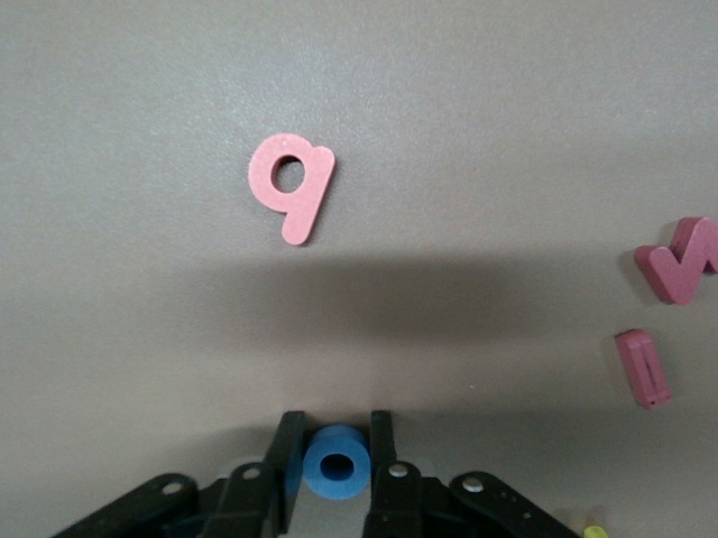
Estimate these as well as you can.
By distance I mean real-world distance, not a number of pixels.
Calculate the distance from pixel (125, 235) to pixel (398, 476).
11.7 cm

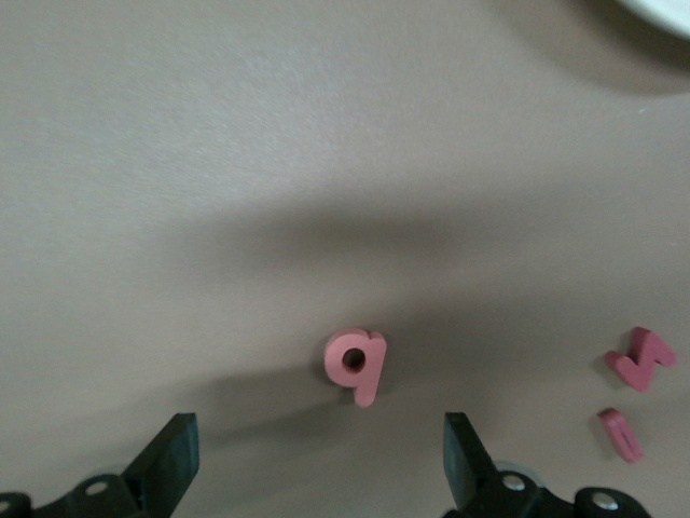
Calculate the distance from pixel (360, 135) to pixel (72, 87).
11.2 cm

